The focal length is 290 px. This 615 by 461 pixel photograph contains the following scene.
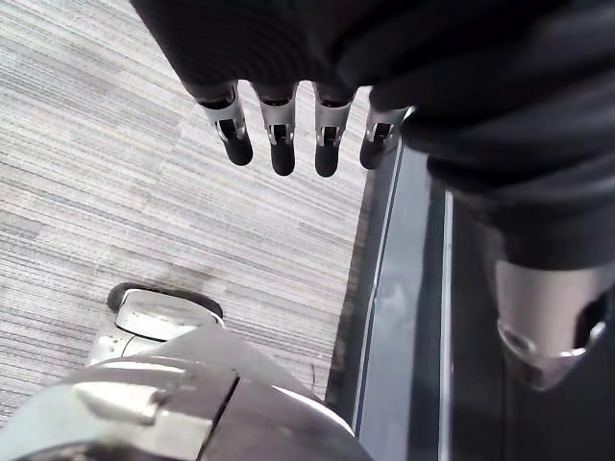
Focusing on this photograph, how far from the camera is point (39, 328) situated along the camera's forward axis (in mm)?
450

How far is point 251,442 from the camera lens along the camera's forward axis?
97mm

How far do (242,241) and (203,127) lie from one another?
0.868 ft

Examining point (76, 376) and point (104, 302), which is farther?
point (104, 302)

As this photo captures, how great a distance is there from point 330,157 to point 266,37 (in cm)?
10.6

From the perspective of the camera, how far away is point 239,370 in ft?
0.461

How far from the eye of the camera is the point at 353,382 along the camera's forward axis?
1.697 ft

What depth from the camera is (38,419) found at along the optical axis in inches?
3.87

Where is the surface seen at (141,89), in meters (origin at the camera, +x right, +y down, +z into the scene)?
(-0.360, -0.306, 0.602)

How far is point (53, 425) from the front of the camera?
0.312 ft

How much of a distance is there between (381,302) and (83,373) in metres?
0.493

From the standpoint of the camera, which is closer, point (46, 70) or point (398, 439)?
point (398, 439)

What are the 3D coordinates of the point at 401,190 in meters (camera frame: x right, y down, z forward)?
(0.183, -0.106, 0.639)

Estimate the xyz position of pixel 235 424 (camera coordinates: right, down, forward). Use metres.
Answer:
(-0.028, 0.065, 0.103)

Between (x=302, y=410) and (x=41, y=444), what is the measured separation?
0.282ft

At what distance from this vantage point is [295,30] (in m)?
0.064

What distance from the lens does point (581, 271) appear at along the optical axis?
6.6 cm

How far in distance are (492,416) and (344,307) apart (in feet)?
1.147

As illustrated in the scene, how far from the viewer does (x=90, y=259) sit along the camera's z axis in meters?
0.498

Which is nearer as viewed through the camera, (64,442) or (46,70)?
(64,442)

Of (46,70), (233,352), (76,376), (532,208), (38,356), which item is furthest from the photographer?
(46,70)

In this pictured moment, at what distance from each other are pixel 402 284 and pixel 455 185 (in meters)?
0.537

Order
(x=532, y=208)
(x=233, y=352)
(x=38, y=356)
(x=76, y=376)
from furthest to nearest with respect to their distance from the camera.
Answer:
(x=38, y=356), (x=233, y=352), (x=76, y=376), (x=532, y=208)
